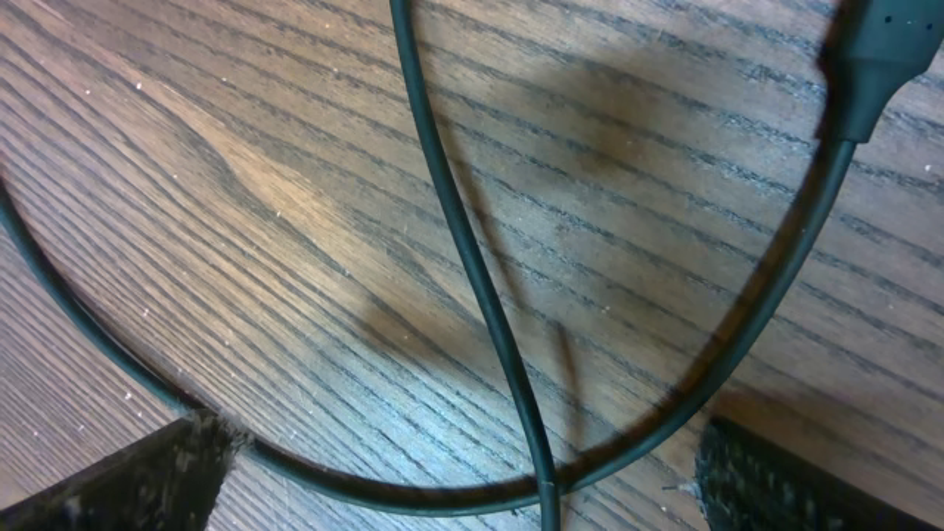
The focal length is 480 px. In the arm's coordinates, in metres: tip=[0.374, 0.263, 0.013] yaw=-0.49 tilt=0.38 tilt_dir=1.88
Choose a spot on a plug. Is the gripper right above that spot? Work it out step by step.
Plug: pixel (890, 36)
Spot straight below the gripper: (489, 398)
Gap right in the image ≈ 0.065 m
Gap up in the image ≈ 0.073 m
Image right, in the arm's axes = (cos(yaw), sin(yaw)) = (cos(-0.49), sin(-0.49)) = (0.882, -0.471)
Image up, in the arm's axes = (-sin(yaw), cos(yaw)) = (0.471, 0.882)
Move = gap right × image right + gap up × image up = 0.065 × (0.882, -0.471) + 0.073 × (0.471, 0.882) = (0.092, 0.034) m
Goal = tip + move = (0.374, 0.263) + (0.092, 0.034) = (0.466, 0.297) m
Distance to move = √(0.092² + 0.034²) = 0.098 m
Lined up (within 0.02 m)? 0.098 ≥ 0.02, so no
